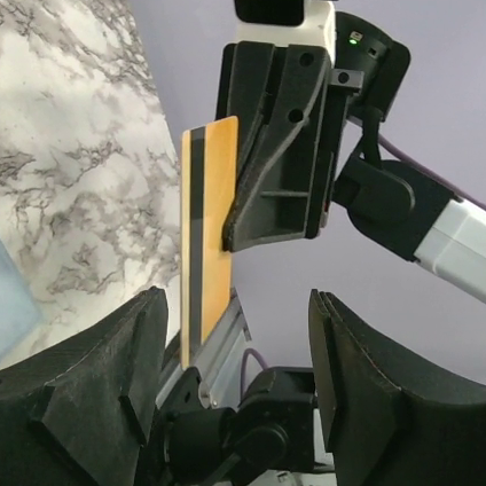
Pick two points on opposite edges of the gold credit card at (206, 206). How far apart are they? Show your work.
Real span ≈ 8.2 cm
Opposite edges: (200, 346), (210, 124)
Span in the image = √((210 - 200)² + (346 - 124)²) = 222 px
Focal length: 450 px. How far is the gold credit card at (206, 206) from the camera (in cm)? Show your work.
Distance = focal length · real span / span in the image = 450 · 8.2 / 222 = 16.6 cm
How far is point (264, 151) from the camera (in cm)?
20.9
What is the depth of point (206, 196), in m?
0.165
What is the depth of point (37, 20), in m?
0.375
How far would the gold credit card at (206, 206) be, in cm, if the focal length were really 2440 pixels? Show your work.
Distance = focal length · real span / span in the image = 2440 · 8.2 / 222 = 90.1 cm
